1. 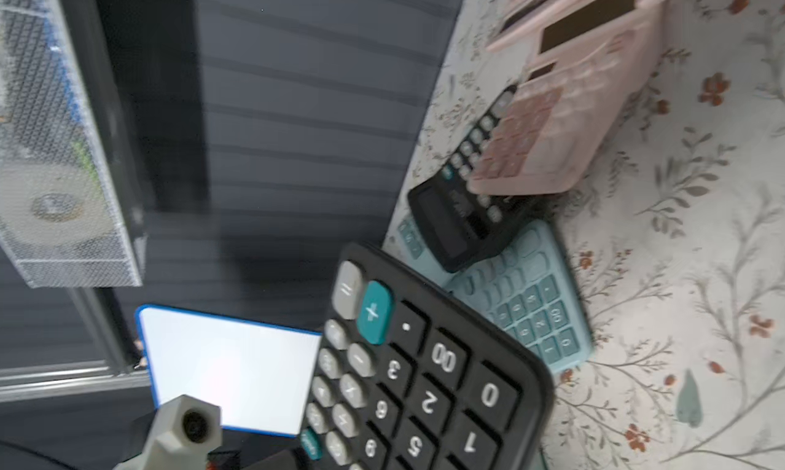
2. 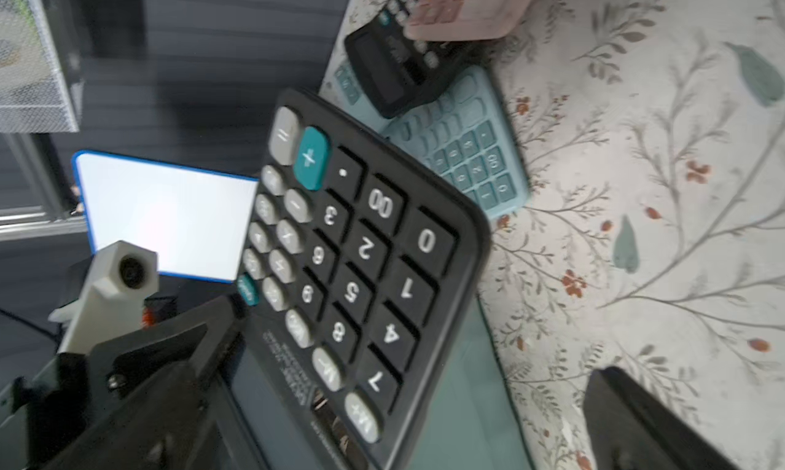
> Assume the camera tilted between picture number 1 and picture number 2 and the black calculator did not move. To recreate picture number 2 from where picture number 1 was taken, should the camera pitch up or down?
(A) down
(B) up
A
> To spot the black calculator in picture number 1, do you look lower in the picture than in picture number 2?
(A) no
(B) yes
B
